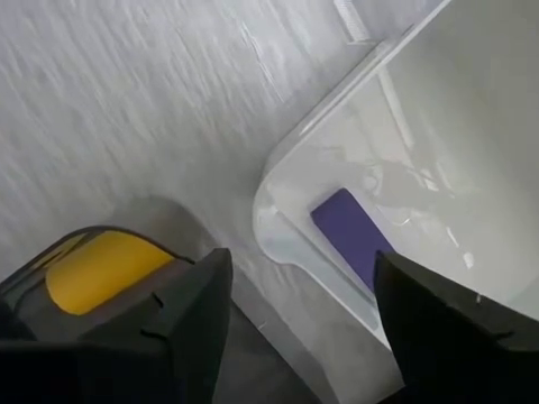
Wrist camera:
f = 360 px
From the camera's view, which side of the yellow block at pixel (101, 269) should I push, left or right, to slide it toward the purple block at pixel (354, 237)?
Left.
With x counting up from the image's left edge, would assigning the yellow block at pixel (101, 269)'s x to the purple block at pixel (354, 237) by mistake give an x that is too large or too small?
Too small.
